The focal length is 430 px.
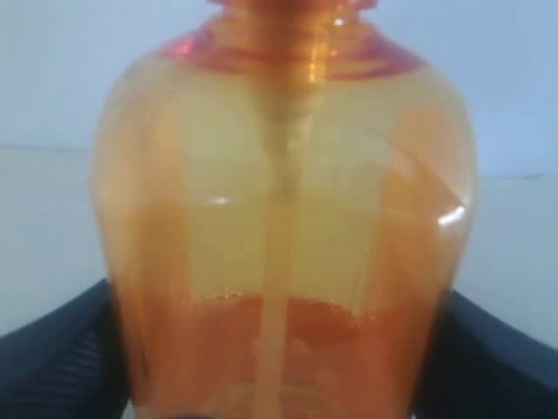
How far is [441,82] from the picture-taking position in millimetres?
434

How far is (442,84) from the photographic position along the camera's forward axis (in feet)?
1.424

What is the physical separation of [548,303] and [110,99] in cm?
44.7

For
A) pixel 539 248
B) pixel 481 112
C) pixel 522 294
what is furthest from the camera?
pixel 481 112

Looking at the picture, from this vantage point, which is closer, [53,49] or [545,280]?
[545,280]

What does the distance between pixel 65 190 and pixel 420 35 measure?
39.1 centimetres

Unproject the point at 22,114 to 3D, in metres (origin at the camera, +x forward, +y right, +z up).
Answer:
(0.499, -0.293, 0.086)

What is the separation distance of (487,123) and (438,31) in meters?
0.114

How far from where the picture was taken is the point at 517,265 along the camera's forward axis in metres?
0.366

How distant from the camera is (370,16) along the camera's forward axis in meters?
0.405

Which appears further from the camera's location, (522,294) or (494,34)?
(494,34)

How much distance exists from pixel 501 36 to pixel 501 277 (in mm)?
221

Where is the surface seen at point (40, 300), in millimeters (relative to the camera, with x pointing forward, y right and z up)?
(320, -175, -82)

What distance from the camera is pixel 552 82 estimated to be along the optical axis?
420 millimetres

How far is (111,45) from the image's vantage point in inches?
17.54

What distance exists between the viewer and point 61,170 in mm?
495

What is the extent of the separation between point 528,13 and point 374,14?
13.6 centimetres

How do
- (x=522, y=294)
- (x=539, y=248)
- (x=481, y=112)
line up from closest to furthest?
(x=522, y=294)
(x=539, y=248)
(x=481, y=112)

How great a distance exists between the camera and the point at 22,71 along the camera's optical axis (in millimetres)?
470

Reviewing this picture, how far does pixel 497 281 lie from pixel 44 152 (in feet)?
1.670

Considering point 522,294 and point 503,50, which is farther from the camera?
point 503,50

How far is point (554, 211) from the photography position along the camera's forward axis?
0.439m

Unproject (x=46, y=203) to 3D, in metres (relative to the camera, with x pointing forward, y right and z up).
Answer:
(0.435, -0.232, -0.014)
